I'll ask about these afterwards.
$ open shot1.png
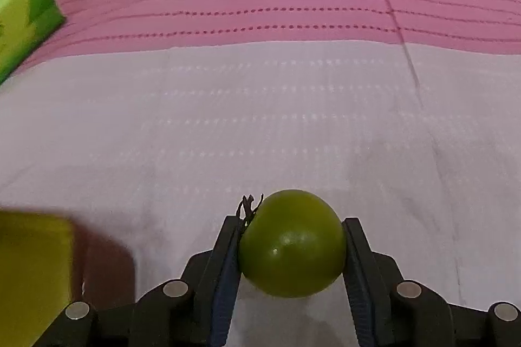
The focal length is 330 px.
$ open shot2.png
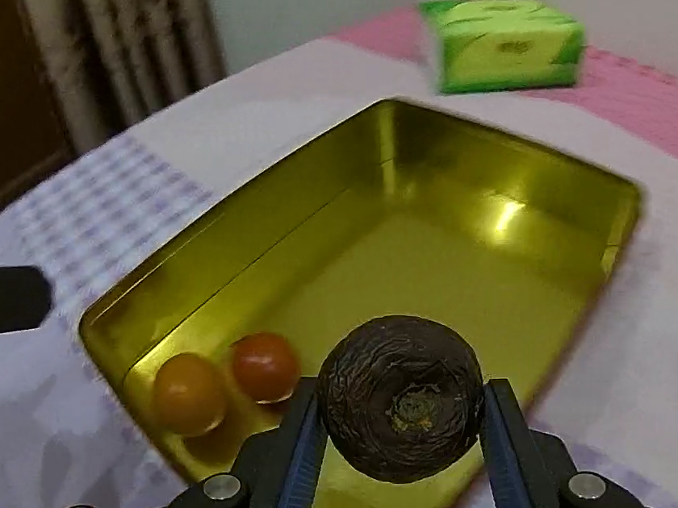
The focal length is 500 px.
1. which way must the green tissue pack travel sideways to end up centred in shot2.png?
Left.
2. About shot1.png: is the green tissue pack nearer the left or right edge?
Left.
